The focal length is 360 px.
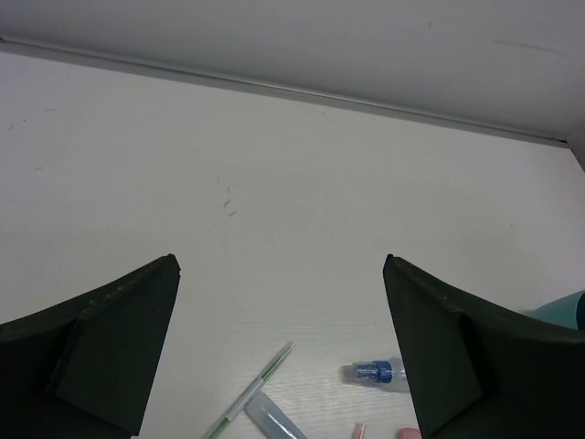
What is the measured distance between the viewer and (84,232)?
15.42 inches

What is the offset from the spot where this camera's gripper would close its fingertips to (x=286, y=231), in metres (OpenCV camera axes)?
(-0.005, -0.003, 0.317)

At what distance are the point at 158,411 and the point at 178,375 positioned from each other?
0.111 ft

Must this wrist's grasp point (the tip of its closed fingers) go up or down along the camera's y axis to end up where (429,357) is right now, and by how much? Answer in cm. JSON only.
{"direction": "down", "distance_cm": 2.1}

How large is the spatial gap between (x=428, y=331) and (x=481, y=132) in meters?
0.75

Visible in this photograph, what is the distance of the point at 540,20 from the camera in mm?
600

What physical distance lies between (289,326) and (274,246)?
100mm

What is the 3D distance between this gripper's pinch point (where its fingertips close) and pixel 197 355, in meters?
0.26

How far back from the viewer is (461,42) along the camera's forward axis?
0.62 metres

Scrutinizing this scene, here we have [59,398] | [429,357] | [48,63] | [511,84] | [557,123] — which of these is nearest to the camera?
[59,398]

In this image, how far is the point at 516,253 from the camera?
56.9 cm

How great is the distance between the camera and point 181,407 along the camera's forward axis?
335 mm

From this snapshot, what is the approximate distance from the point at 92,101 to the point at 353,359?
0.47 meters

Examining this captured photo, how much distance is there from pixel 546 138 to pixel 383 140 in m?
0.48

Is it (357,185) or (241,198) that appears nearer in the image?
(241,198)

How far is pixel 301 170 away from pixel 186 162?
0.16 m

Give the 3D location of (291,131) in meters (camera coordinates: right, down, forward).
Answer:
(-0.008, -0.139, 0.563)

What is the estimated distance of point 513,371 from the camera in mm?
63

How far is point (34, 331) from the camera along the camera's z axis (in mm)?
74

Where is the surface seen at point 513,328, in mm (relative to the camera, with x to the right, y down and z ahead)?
(45, 22, 73)

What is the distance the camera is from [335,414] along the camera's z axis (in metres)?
0.37

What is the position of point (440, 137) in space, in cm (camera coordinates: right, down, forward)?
(26.9, -15.4, 66.5)

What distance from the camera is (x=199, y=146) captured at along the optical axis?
0.50 metres

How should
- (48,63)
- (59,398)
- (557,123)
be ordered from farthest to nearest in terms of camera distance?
(557,123) → (48,63) → (59,398)

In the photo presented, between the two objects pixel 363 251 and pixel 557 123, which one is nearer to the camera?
pixel 363 251

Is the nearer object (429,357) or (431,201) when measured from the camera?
(429,357)

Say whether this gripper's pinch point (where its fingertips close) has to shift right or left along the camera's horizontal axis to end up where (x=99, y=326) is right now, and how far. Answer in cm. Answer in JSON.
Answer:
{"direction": "left", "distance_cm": 4.3}
